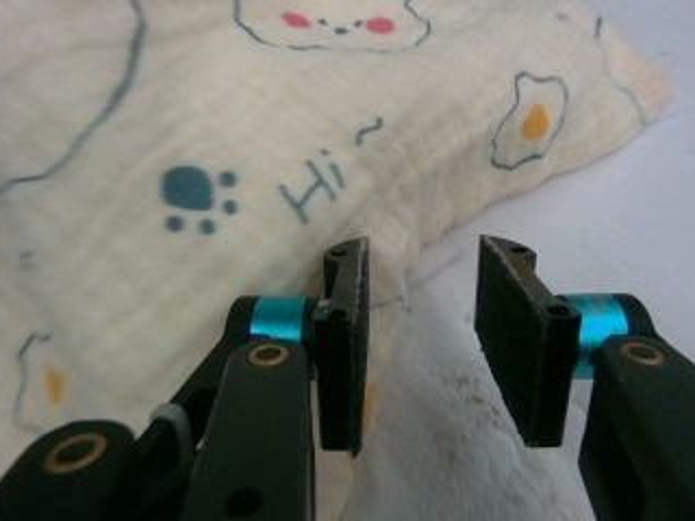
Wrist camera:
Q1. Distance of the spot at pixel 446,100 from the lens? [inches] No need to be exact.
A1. ~4 inches

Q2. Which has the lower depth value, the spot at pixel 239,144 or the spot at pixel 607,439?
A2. The spot at pixel 607,439

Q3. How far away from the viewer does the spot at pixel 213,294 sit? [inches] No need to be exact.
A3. ~4 inches

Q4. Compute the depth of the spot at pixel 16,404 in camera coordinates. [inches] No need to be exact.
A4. ~5 inches

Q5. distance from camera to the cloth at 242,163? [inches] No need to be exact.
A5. ~4 inches

